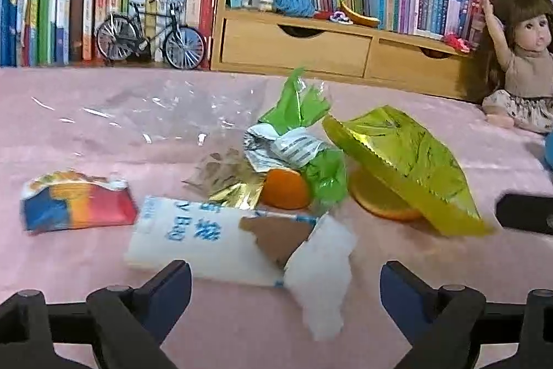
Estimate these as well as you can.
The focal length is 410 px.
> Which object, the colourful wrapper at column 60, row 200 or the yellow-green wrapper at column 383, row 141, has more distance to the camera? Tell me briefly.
The yellow-green wrapper is farther.
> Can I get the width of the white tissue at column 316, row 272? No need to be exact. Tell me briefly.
Around 4cm across.
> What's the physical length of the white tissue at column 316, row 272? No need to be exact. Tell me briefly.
About 7cm.
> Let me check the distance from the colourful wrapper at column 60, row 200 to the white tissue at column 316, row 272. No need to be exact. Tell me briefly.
Roughly 17cm.
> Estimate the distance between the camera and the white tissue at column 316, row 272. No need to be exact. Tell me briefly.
Close to 22cm.
